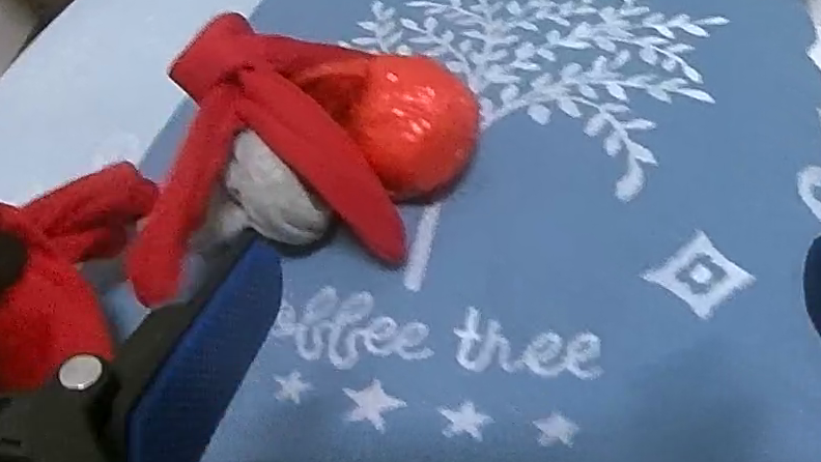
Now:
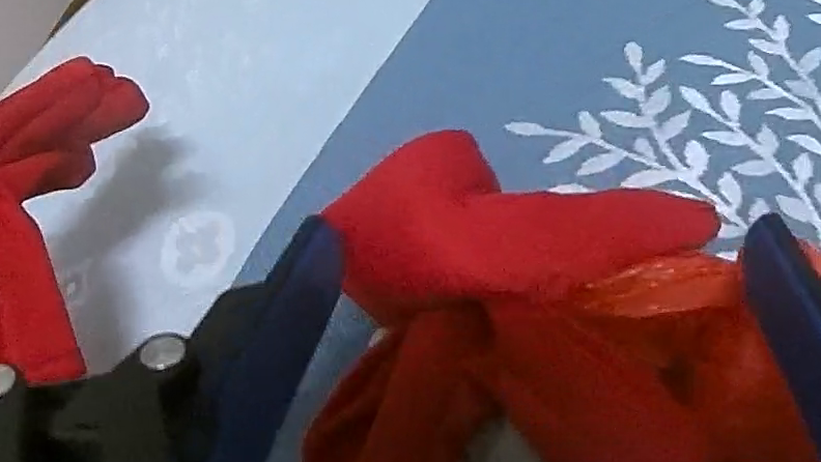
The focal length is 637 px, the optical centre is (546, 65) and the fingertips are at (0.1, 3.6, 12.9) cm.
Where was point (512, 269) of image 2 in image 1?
[255, 56]
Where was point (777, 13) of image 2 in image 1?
out of view
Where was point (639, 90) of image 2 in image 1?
[376, 25]
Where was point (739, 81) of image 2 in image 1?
[439, 10]
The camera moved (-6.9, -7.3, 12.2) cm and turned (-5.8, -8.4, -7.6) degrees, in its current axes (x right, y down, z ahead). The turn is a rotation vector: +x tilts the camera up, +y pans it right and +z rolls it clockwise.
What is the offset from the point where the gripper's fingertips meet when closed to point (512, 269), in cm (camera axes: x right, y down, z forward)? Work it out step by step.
Match in image 1: (255, 56)
Lens distortion: large, but it has little effect on this depth
With the camera's turn undone = (255, 56) rotated by (5.8, 8.4, 7.6) degrees = (367, -37)
Disparity in y = -37 - 269 = -306 px
Pixels from centre = -37 - 65 = -102 px
Depth = (focal length · move down - pixels from centre · move ahead) / disparity = (637 · (-7.3) - (-102) · 12.2) / (-306) = (-4650.1 - (-1244.4)) / (-306) = -3405.7 / (-306) = 11.1 cm
Right of the camera = (x - centre x) · depth / focal length = (512 - 546) · 11.1 / 637 = -0.6 cm
Down from the camera = (y - centre y) · depth / focal length = (269 - 65) · 11.1 / 637 = 3.6 cm
Offset = (right, down, depth) - fingertips = (-0.6, 3.6, 11.1) - (0.1, 3.6, 12.9) = (-0.7, 0.0, -1.8) cm
Between the fingers? yes
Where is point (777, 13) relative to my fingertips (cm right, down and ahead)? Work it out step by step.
Match in image 1: out of view, so can't triangulate
Estimated depth ≈ 23.3 cm
Right of the camera ≈ 8.9 cm
Down from the camera ≈ -2.0 cm
Offset = (right, down, depth) - fingertips = (8.9, -2.0, 23.3) - (0.1, 3.6, 12.9) = (8.8, -5.6, 10.4) cm
Between the fingers? no
